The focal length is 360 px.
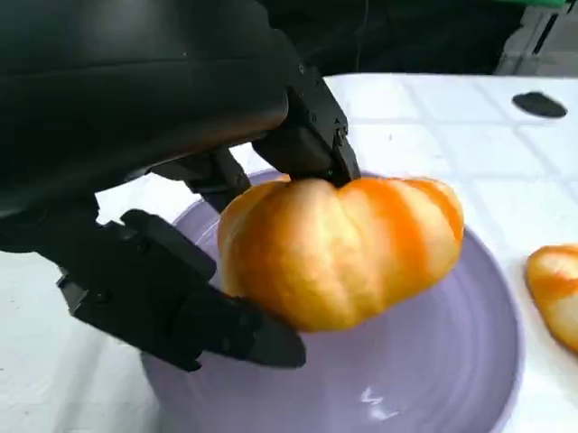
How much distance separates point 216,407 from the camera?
0.160m

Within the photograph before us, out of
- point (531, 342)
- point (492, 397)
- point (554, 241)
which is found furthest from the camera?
point (554, 241)

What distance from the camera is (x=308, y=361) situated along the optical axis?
0.182m

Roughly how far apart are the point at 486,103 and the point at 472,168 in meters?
0.142

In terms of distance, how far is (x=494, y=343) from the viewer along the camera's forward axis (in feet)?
0.569

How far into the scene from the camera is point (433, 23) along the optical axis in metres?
0.581

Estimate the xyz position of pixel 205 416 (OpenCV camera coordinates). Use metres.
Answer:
(-0.039, 0.087, 0.155)

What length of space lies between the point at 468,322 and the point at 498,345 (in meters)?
0.020

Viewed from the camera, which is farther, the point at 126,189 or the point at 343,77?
the point at 343,77

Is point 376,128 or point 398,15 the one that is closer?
point 376,128

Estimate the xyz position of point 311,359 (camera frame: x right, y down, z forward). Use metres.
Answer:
(0.009, 0.073, 0.183)

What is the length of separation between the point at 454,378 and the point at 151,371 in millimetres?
142

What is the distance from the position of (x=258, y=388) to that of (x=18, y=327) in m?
0.139

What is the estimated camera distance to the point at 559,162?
326mm

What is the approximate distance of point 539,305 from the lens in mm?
205

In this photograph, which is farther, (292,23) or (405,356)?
(292,23)

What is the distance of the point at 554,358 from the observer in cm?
19.1

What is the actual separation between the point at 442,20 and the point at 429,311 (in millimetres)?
562

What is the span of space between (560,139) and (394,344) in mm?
312

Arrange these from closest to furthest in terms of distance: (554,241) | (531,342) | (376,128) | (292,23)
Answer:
1. (531,342)
2. (554,241)
3. (376,128)
4. (292,23)

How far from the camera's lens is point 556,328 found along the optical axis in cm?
19.3

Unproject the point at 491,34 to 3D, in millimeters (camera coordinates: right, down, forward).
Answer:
(333, -310, 592)

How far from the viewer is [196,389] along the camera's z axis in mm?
163
